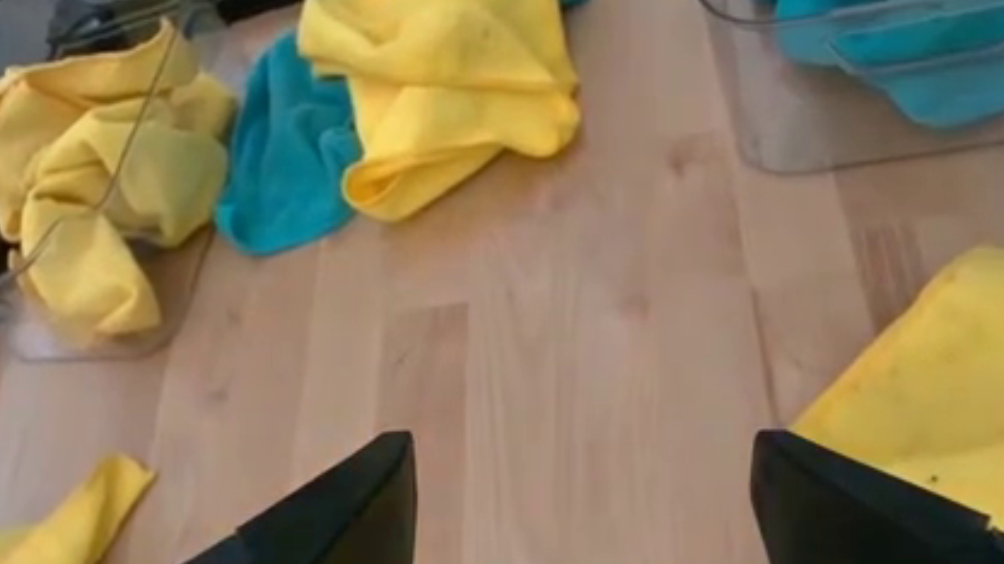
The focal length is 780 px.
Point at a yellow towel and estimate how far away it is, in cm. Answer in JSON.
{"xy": [42, 128], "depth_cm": 44.8}
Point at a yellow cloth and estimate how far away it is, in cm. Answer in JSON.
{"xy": [440, 34], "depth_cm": 41.7}
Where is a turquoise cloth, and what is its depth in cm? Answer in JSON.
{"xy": [295, 148], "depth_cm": 48.2}
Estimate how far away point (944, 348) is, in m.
0.314
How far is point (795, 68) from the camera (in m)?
0.327
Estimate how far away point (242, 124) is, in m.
0.508
